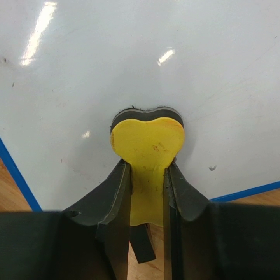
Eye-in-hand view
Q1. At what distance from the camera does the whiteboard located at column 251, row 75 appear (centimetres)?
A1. 13 cm

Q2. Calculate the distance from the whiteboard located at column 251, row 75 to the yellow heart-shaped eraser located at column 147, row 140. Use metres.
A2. 0.07 m

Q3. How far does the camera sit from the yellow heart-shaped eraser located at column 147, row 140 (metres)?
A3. 0.13 m

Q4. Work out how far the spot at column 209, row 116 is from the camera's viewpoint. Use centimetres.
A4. 14 cm

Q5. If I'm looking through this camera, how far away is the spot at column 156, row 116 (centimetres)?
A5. 13 cm

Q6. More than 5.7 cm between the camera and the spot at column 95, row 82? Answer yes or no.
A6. yes

